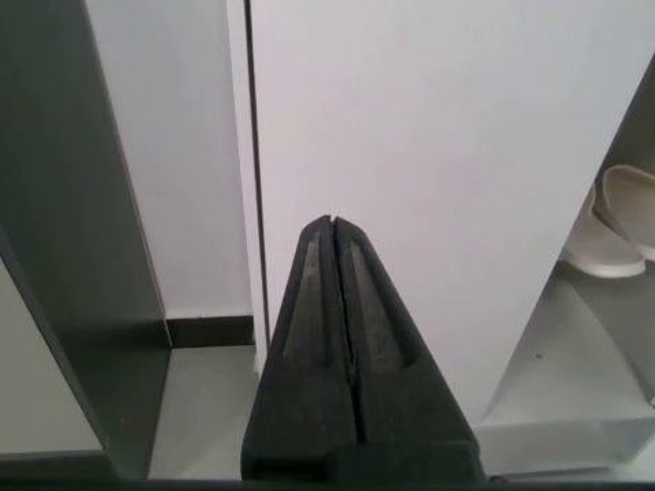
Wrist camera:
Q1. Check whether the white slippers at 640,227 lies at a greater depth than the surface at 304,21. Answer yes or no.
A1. yes

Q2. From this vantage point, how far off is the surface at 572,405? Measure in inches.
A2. ~23.5in

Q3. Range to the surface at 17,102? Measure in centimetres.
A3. ~33.8cm

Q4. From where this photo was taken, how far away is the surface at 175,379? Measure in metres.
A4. ~0.746m

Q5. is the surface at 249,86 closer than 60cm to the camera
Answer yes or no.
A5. yes

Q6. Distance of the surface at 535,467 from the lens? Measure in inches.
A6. ~25.9in

